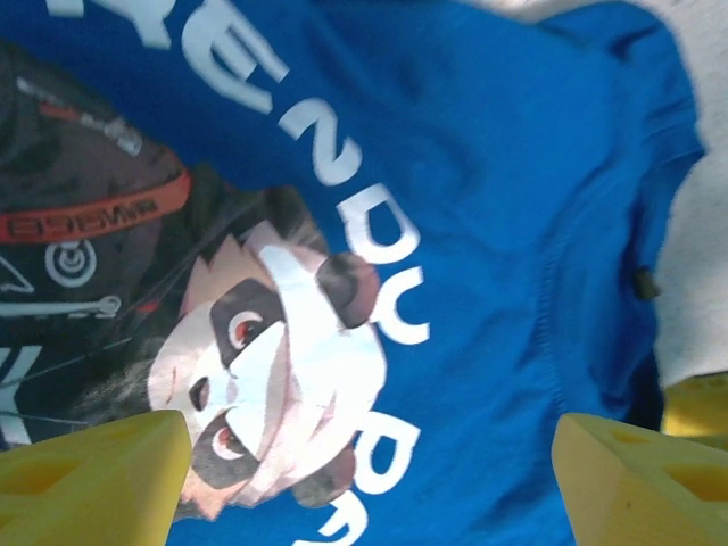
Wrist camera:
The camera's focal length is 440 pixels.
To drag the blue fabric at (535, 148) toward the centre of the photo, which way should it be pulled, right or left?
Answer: left
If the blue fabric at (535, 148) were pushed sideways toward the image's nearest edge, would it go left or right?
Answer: right
